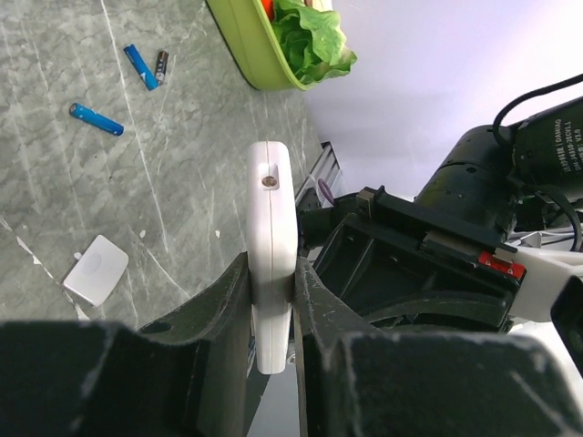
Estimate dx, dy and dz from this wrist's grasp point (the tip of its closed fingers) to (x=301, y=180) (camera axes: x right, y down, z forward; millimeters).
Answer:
(27, -92, 512)

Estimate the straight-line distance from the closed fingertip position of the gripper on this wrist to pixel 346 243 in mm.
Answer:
84

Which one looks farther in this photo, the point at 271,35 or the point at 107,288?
the point at 271,35

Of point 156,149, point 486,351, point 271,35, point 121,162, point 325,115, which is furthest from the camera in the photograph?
point 325,115

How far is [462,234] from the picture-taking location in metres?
0.186

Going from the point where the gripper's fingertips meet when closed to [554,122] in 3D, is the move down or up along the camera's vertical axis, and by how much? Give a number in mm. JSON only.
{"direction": "up", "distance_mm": 73}

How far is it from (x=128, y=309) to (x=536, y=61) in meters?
0.737

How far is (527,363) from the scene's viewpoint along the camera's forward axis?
0.033 m

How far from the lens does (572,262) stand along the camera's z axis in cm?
16.7

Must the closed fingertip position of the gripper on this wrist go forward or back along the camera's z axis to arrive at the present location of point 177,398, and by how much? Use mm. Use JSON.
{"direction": "back", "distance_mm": 92}

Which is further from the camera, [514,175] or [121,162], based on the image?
[121,162]

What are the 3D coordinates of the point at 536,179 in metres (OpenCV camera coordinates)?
(0.145, -0.024, 0.208)

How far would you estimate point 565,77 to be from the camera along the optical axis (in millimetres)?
617

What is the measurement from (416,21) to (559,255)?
0.606m

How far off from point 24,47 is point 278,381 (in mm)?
444

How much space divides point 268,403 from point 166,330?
431mm

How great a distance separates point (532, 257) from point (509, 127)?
0.120 m

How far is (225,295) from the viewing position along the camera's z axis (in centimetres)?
9.9

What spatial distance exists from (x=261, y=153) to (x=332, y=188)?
0.660m

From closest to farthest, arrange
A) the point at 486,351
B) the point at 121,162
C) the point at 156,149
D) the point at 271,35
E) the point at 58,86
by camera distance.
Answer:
the point at 486,351
the point at 58,86
the point at 121,162
the point at 156,149
the point at 271,35

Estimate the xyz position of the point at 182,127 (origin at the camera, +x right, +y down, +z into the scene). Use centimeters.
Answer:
(-12.0, -10.3, 39.5)

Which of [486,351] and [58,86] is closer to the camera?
[486,351]

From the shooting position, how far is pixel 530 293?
0.180 meters

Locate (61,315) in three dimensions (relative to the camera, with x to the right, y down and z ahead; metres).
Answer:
(-0.163, 0.068, 0.252)

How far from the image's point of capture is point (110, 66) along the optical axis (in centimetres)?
32.3

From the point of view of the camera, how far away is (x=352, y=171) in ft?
2.759

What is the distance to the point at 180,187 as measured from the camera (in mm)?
378
